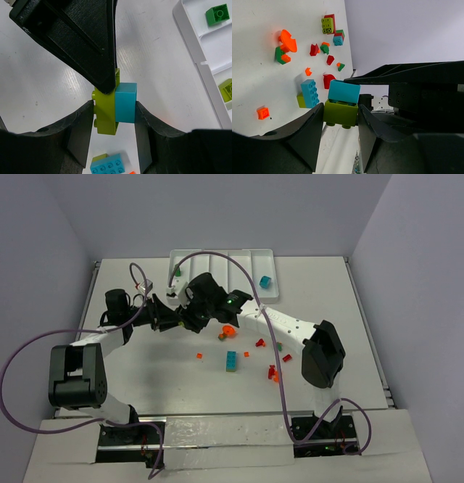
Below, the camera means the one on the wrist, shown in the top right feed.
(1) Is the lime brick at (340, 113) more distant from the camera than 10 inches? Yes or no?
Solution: no
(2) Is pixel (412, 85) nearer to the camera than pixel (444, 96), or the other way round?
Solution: pixel (444, 96)
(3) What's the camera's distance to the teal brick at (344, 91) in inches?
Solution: 5.9 inches
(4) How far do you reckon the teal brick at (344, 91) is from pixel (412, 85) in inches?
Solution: 3.5 inches
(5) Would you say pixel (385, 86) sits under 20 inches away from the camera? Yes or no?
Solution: no
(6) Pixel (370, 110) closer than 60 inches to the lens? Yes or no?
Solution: yes
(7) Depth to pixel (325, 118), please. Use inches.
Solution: 5.5 inches
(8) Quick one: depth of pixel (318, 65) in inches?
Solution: 17.8 inches
